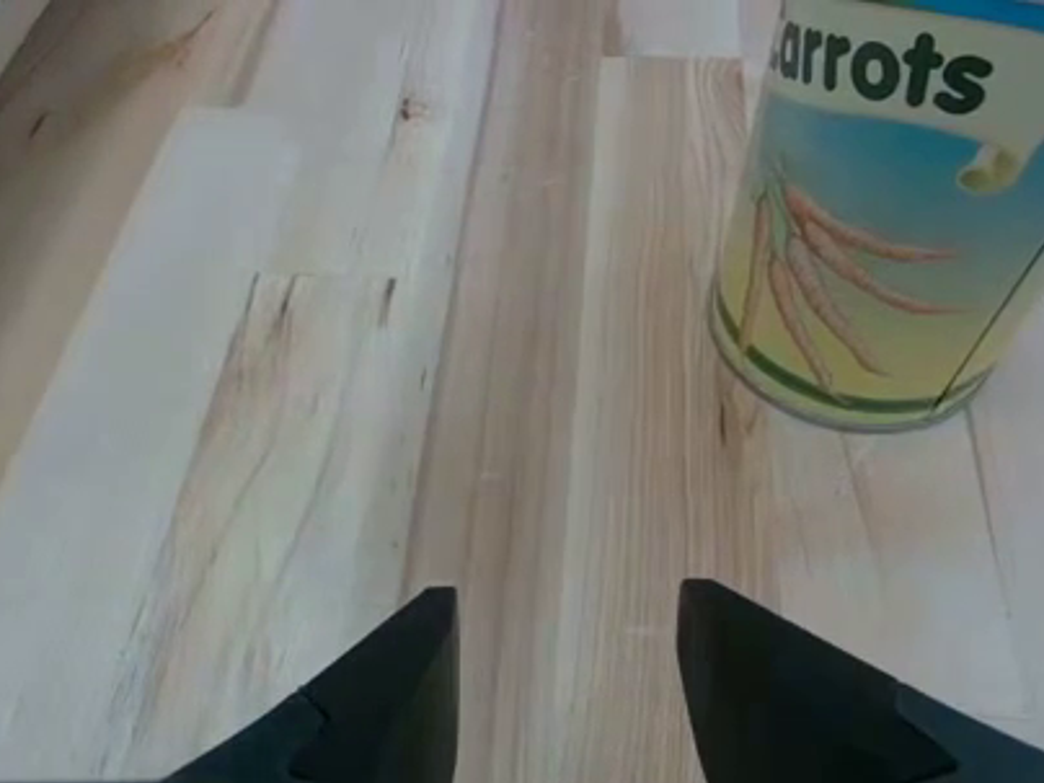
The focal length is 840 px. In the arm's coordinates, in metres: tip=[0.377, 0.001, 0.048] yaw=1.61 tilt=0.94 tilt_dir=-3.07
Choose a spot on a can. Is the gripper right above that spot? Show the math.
Can: pixel (965, 114)
Going straight down, the gripper lands at: (559, 745)
Gap right in the image ≈ 0.063 m
Gap up in the image ≈ 0.069 m
Image right, in the arm's axes = (cos(yaw), sin(yaw)) = (cos(1.61), sin(1.61)) = (-0.039, 0.999)
Image up, in the arm's axes = (-sin(yaw), cos(yaw)) = (-0.999, -0.039)
Move = gap right × image right + gap up × image up = 0.063 × (-0.039, 0.999) + 0.069 × (-0.999, -0.039) = (-0.071, 0.060) m
Goal = tip + move = (0.377, 0.001) + (-0.071, 0.060) = (0.306, 0.061) m
Length of the move = √((-0.071)² + 0.060²) = 0.093 m
Lined up (within 0.02 m)? 0.093 ≥ 0.02, so no
